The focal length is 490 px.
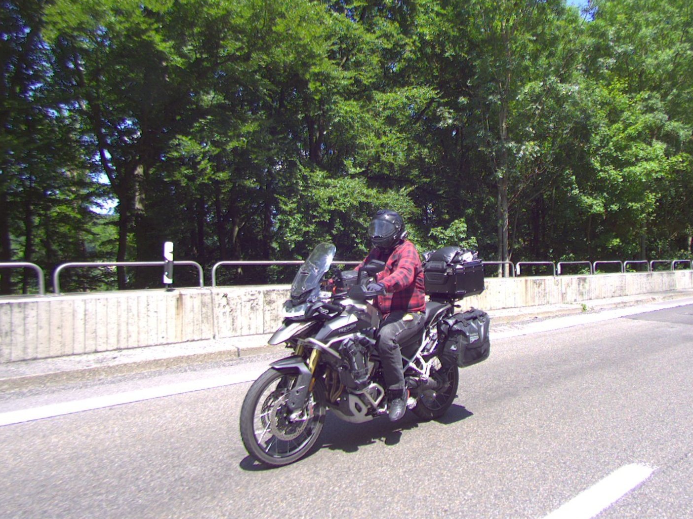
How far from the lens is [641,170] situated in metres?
20.1

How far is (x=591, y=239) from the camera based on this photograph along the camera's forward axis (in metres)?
23.9

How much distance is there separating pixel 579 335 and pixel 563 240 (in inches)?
669

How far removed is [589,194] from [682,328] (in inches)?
511

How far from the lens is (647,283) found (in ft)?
54.3

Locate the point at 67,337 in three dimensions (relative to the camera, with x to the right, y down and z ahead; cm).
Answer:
(-339, 91, 607)

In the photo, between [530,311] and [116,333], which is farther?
[530,311]

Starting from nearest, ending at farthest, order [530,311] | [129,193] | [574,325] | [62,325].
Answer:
[62,325] < [574,325] < [530,311] < [129,193]

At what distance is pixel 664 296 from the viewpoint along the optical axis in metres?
15.6

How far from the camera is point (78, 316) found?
20.2 feet

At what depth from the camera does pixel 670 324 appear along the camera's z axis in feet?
32.7

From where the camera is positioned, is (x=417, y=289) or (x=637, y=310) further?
(x=637, y=310)

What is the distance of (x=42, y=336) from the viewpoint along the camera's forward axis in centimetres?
592

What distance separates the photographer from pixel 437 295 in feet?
13.5

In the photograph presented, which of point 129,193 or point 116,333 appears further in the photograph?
point 129,193

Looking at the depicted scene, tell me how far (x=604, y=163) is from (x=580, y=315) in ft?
41.7

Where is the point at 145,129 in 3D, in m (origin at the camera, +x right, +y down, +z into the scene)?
(-5.27, -3.30, 12.94)

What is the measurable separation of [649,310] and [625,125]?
1187cm

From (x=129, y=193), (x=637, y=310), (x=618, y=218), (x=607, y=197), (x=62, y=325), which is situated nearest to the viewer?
(x=62, y=325)

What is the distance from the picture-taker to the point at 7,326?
5.70 m

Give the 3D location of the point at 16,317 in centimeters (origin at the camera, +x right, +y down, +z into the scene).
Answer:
(-381, 65, 577)

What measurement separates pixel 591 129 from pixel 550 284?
990 cm

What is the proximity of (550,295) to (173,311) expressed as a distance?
32.6ft
